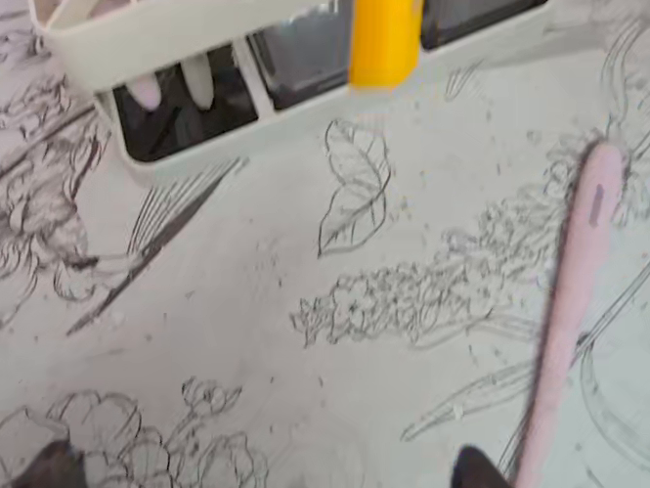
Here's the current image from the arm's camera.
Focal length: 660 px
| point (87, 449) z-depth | 28 cm. |
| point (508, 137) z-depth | 31 cm. |
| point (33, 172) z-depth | 33 cm. |
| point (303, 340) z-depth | 29 cm. |
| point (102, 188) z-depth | 32 cm. |
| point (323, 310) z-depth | 29 cm. |
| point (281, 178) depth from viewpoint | 32 cm. |
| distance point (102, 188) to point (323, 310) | 13 cm. |
